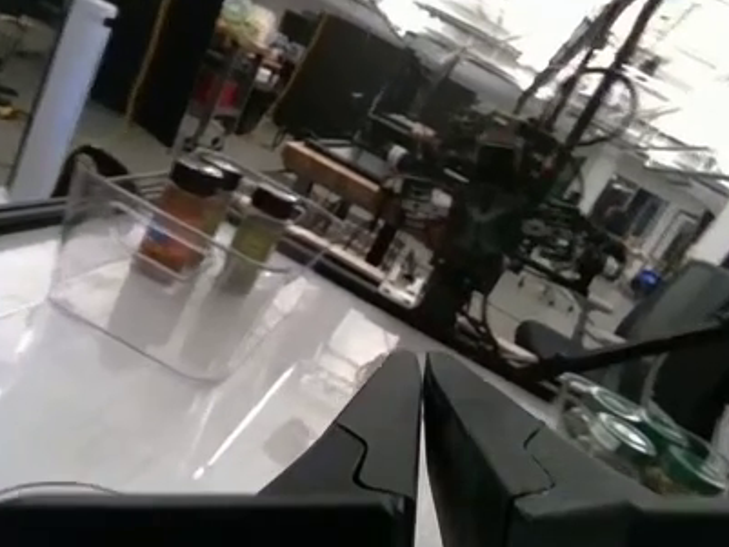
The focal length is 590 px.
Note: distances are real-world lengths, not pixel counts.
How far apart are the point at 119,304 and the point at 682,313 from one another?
2329mm

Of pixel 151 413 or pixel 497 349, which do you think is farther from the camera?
pixel 497 349

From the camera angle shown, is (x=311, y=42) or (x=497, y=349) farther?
(x=311, y=42)

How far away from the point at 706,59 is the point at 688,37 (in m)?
0.210

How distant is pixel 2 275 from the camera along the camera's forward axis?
43.4 centimetres

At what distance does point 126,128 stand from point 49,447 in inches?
158.73

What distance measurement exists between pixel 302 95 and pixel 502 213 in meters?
4.182

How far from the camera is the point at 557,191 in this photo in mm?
646

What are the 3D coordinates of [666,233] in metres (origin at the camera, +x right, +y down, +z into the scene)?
(2.362, -0.313, 4.567)

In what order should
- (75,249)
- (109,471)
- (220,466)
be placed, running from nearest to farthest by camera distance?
(109,471) → (220,466) → (75,249)

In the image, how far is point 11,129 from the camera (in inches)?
127.64

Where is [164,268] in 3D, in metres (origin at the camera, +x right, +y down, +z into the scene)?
(-0.135, -0.004, 0.399)

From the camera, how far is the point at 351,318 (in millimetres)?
688

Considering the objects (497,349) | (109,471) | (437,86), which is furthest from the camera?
(437,86)

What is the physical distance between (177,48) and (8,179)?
1.709 m

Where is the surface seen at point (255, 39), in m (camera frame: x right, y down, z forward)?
(-0.821, -1.766, 4.445)

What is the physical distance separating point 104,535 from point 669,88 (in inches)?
202.87

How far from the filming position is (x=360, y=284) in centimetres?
78.0

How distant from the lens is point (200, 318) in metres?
0.410

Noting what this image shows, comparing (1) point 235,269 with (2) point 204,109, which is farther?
(2) point 204,109

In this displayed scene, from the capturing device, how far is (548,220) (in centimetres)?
60.0

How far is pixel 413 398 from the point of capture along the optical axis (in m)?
0.083

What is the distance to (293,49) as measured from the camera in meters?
4.482
